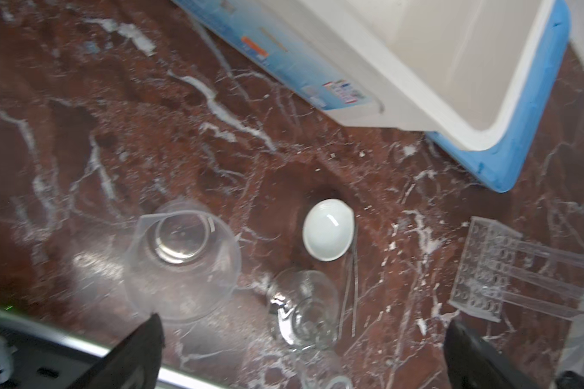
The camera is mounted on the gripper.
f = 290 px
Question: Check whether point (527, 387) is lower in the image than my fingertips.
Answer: Yes.

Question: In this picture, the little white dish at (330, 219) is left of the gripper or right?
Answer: right

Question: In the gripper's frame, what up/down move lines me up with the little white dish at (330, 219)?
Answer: 109 millimeters down.

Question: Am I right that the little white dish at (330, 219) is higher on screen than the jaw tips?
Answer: Yes.

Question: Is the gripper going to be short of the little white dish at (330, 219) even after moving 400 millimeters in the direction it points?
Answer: No.

